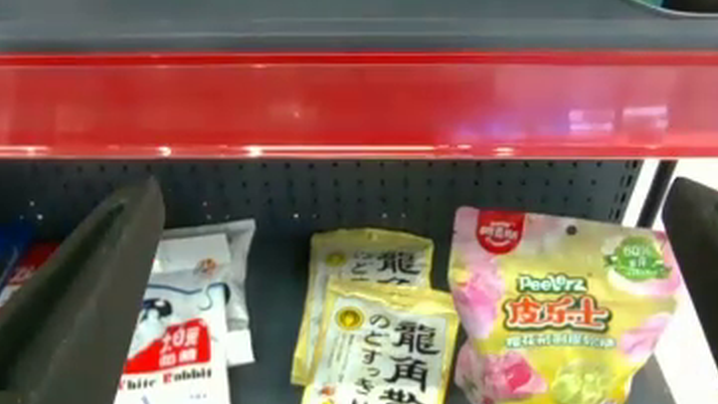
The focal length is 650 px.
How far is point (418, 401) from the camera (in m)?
0.58
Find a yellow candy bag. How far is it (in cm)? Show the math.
Location: (563, 281)
Endpoints: (459, 314), (656, 338)
Span in the image = √((656 - 459)² + (338 - 314)²) = 198 px
Physical span ≈ 15.3 cm
Depth = focal length × physical span / span in the image = 650 × 15.3 / 198 = 50.2 cm
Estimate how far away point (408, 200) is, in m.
0.71
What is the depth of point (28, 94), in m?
0.25
